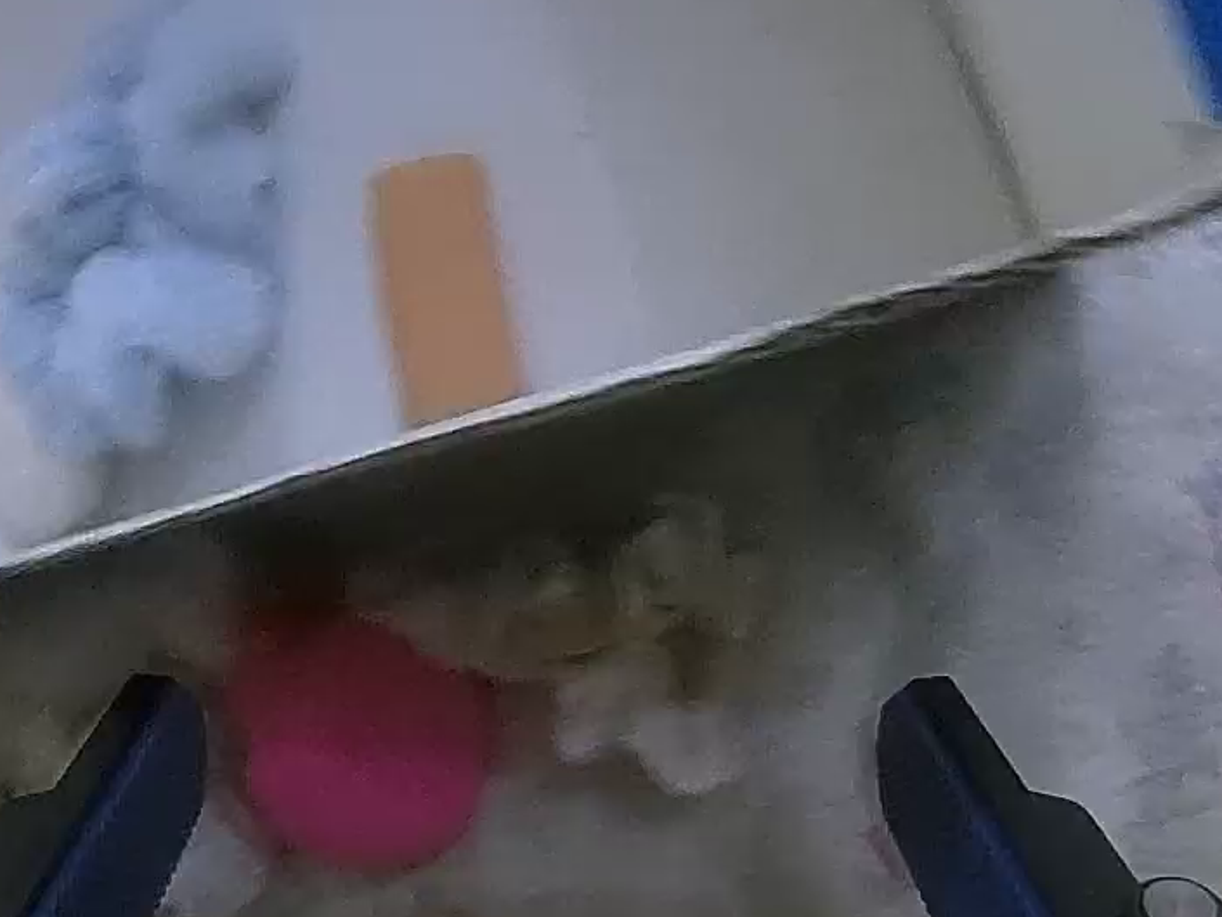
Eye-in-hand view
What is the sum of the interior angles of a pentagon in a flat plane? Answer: The interior angles of a pentagon sum to 540 degrees.
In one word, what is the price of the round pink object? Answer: Unknown
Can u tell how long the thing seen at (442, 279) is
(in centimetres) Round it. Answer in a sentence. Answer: At its longest, the thing seen at (442, 279) measures roughly 5cm.
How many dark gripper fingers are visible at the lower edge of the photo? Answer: Two gripper fingers
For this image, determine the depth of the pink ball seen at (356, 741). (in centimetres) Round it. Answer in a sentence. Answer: Measured from the camera, the pink ball seen at (356, 741) is 17cm away.
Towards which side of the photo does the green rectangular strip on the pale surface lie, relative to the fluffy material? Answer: The rectangular strip is orange rather than green, and it lies to the right of the fluffy material.
